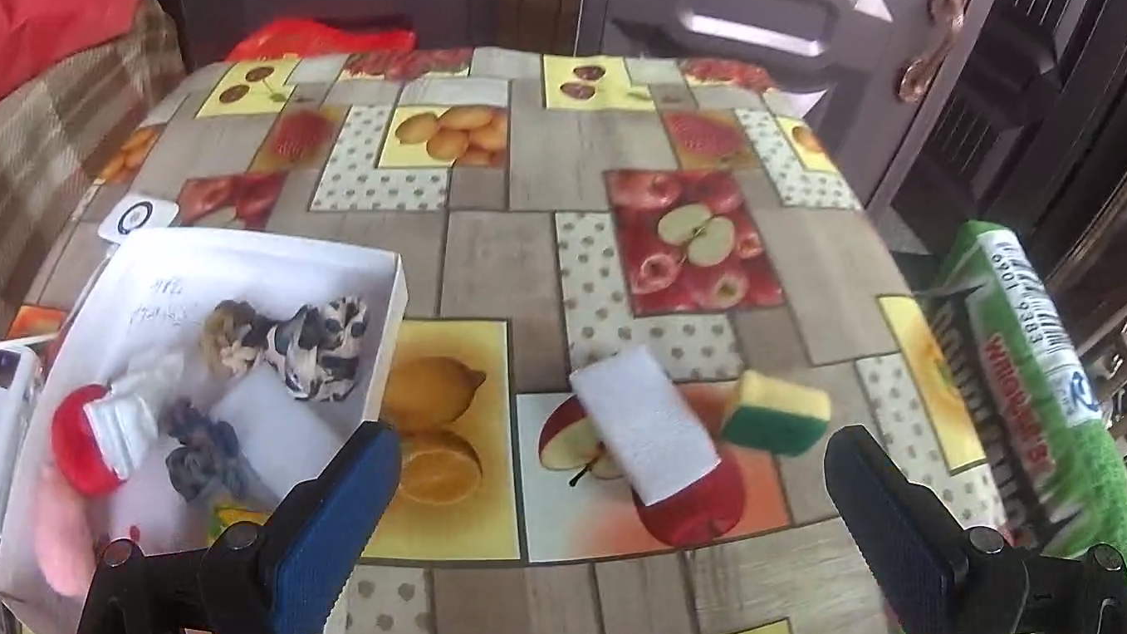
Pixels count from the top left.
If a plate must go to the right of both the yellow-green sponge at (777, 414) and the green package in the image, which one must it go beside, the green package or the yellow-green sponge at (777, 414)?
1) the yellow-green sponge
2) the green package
2)
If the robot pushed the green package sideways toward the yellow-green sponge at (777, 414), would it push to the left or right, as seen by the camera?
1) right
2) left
2)
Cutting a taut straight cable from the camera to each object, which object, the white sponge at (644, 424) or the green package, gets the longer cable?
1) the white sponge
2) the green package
2)
